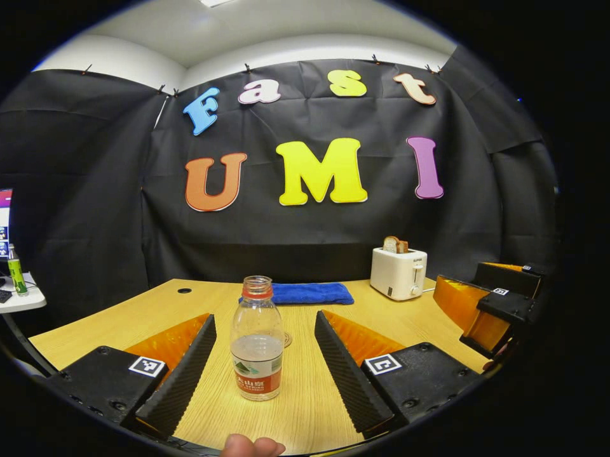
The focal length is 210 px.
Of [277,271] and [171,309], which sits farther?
[277,271]

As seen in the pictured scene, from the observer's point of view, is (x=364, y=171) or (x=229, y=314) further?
(x=364, y=171)

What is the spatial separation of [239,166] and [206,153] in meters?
0.20

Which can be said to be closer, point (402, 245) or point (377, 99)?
point (402, 245)

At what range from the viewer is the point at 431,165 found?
2.343ft

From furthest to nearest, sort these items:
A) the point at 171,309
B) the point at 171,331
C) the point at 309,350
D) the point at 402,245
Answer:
1. the point at 402,245
2. the point at 171,309
3. the point at 309,350
4. the point at 171,331

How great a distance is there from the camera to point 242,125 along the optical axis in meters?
0.81

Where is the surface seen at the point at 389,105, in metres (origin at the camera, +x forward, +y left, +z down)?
(0.742, -0.435, -0.654)

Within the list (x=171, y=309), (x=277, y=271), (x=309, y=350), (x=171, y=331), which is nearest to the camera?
(x=171, y=331)

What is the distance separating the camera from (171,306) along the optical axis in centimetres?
43.9

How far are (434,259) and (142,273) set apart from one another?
1.28 m

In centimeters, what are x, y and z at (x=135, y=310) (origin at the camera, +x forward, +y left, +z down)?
(35.8, 44.3, 25.5)

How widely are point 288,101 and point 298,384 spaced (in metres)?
1.11

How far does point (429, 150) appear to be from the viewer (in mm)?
716

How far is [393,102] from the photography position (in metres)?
0.74

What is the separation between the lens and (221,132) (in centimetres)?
81.1

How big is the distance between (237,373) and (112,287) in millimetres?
804

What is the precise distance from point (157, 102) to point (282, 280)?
1.36m

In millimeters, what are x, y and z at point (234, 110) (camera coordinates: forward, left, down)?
(821, 320, -683)

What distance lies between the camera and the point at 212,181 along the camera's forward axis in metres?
0.77

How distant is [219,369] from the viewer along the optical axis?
9.15 inches

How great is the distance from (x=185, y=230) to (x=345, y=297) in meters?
0.67

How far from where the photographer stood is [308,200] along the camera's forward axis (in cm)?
73.9
